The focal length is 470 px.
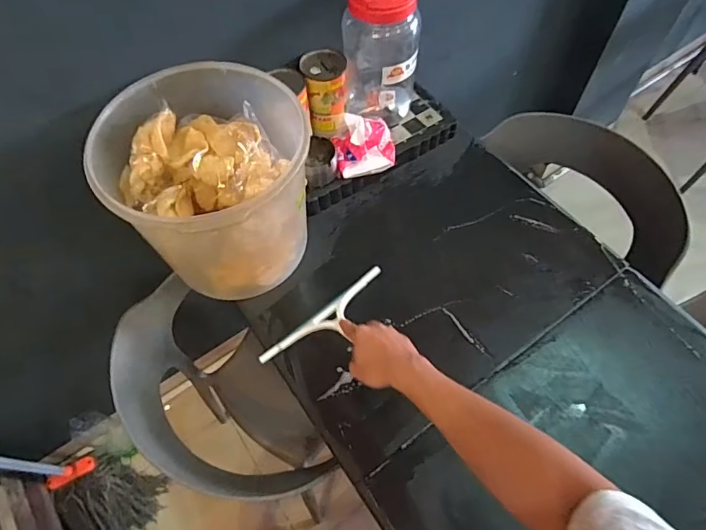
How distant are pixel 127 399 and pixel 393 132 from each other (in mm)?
687

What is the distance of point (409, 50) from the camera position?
2.696 feet

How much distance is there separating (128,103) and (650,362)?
2.897 feet

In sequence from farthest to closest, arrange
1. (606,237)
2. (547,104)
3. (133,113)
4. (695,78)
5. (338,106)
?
(695,78) → (606,237) → (547,104) → (338,106) → (133,113)

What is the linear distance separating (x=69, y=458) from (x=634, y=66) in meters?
2.113

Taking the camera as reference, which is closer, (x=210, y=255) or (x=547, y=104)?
(x=210, y=255)

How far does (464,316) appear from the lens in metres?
0.776

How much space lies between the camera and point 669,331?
76.2 cm

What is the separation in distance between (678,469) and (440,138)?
69.0 centimetres

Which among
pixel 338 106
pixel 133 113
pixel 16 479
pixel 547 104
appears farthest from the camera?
pixel 547 104

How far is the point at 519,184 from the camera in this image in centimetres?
90.2

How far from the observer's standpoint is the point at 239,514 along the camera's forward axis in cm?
136.8

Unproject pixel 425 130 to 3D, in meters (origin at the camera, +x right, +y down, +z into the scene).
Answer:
(0.145, -0.269, 0.931)

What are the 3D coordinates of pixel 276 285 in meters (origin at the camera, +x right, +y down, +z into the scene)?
(-0.131, 0.035, 0.803)

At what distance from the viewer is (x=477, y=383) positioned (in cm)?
73.3

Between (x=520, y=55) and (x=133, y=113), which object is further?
(x=520, y=55)

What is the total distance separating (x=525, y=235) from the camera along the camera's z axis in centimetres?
84.7

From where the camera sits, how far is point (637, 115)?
1971 mm

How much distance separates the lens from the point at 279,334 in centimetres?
77.8

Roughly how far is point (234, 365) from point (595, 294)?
75.3 centimetres

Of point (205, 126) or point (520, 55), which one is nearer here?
point (205, 126)

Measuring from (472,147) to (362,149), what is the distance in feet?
0.819

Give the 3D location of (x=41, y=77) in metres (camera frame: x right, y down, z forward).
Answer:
(-0.545, -0.328, 0.816)
